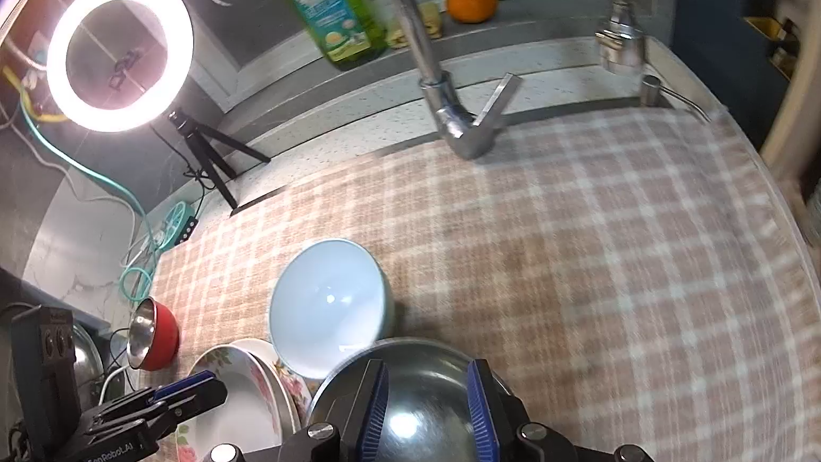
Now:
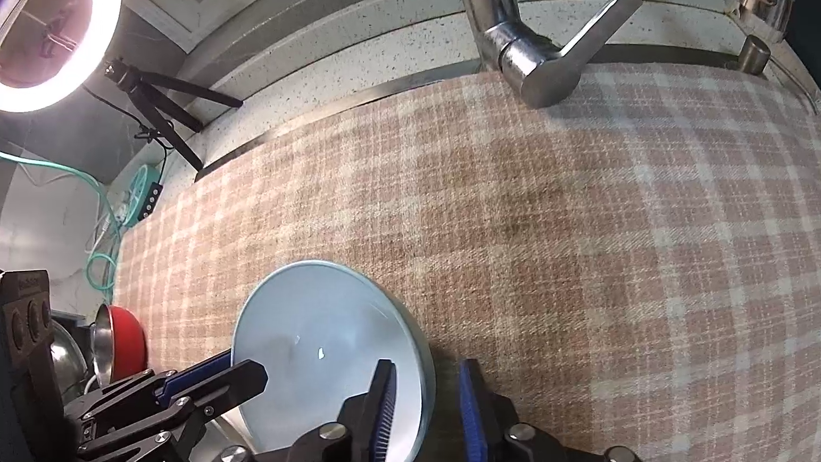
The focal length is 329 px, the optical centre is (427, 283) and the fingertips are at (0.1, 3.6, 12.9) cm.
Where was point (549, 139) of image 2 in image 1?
[474, 178]
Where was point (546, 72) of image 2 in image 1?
[469, 137]
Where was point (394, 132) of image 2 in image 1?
[381, 181]
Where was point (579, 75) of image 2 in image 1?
[494, 136]
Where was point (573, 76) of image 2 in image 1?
[488, 138]
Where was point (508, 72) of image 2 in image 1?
[449, 139]
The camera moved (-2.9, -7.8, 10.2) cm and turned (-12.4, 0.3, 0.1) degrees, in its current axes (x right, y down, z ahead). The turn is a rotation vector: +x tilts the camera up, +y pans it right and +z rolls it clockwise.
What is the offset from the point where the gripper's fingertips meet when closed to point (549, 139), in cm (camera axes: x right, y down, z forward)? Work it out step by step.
Match in image 1: (474, 178)
Lens distortion: too large to triangulate
Estimated depth: about 17.6 cm
Right of the camera: about 7.4 cm
Down from the camera: about -8.7 cm
From the fingertips = (right, down, depth) - fingertips = (7.4, -8.7, 17.6) - (0.1, 3.6, 12.9) = (7.3, -12.3, 4.7) cm
If I closed now, would that point be between the fingertips? no
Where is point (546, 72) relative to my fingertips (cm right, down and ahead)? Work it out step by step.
Match in image 1: (469, 137)
Lens distortion: too large to triangulate
Estimated depth: about 14.7 cm
Right of the camera: about 6.6 cm
Down from the camera: about -11.8 cm
From the fingertips = (right, down, depth) - fingertips = (6.6, -11.8, 14.7) - (0.1, 3.6, 12.9) = (6.5, -15.4, 1.8) cm
If I closed now, would that point be between the fingertips? no
